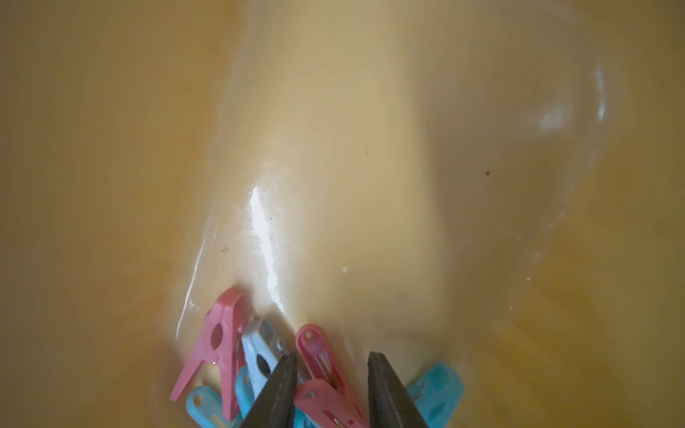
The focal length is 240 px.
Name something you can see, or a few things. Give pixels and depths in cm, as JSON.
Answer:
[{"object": "red peg", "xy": [326, 401], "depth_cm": 9.5}]

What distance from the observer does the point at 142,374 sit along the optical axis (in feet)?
0.34

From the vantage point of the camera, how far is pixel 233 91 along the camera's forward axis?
9.0 centimetres

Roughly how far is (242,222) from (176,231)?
0.082ft

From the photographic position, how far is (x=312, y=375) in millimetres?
105

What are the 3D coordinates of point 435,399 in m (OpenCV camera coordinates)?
(0.044, 0.069, 0.102)

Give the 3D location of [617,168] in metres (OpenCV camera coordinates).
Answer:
(0.102, -0.020, 0.085)

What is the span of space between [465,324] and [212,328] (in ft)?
0.35

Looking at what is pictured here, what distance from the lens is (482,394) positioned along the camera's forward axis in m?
0.10

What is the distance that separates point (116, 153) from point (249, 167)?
4.1 cm

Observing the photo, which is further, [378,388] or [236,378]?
[236,378]

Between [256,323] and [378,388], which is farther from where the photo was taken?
[256,323]

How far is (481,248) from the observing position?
99 millimetres

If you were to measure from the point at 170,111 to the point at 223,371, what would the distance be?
3.72 inches

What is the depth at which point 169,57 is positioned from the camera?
6.8 centimetres

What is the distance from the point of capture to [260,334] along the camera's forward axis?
9.9 centimetres

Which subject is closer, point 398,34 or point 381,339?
point 398,34

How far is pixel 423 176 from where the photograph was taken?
95mm
